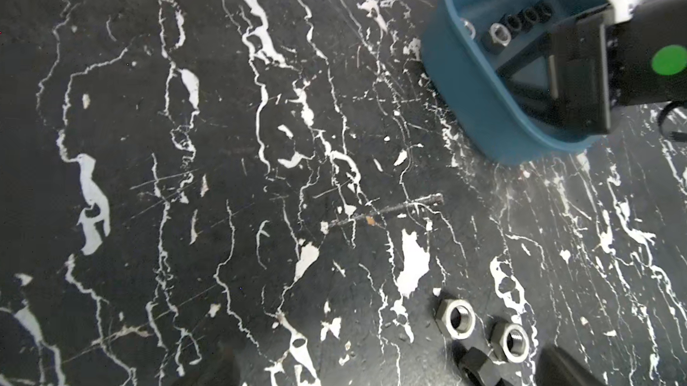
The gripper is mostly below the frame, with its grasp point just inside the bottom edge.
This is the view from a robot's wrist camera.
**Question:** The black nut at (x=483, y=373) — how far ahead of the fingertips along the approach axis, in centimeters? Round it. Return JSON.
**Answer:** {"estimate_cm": 6}

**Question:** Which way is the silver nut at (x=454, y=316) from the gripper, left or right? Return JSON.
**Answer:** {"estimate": "right"}

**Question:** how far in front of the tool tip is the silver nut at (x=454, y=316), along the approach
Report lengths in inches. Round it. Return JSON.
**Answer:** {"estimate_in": 4}

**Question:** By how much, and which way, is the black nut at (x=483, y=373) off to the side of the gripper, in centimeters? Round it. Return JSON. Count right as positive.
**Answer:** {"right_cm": 6}

